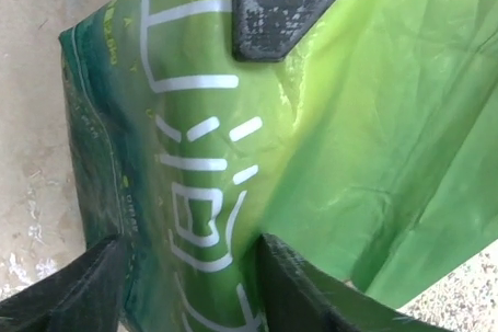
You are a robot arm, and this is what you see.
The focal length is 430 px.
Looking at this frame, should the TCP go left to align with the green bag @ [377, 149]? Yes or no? no
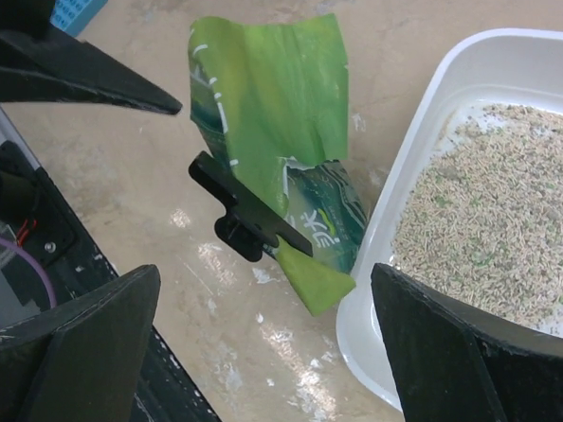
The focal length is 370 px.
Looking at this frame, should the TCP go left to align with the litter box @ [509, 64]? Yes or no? no
